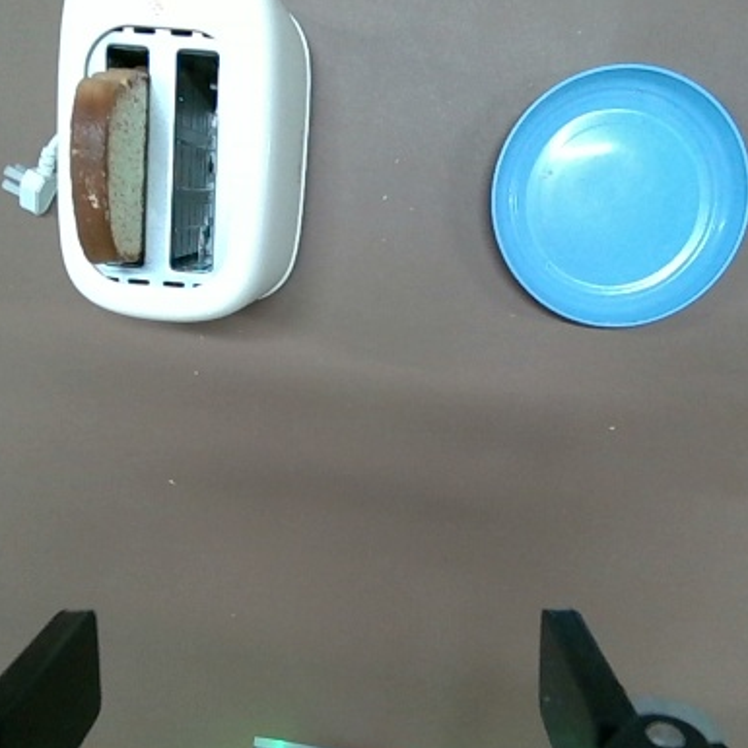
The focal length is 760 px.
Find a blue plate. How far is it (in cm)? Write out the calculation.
Location: (622, 193)
Opposite edges: (621, 65), (621, 327)
Size in the image = 327 - 65 = 262 px
Physical size ~ 19.9 cm
Distance from the camera = focal length * physical size / size in the image = 760 * 19.9 / 262 = 57.7 cm
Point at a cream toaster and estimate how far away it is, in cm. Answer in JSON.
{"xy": [251, 140], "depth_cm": 44.2}
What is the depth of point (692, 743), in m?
0.102
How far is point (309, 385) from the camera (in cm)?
63.4
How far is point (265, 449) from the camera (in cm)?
64.6
